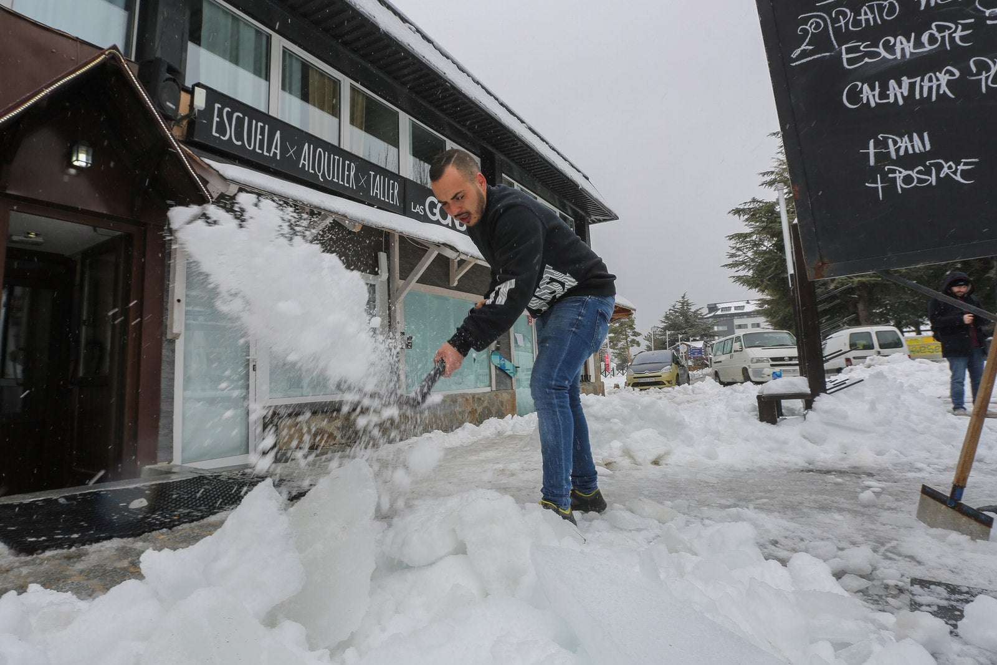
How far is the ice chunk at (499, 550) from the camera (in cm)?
147.8
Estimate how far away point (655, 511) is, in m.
2.326
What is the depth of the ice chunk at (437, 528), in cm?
159.1
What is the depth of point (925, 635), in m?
1.242
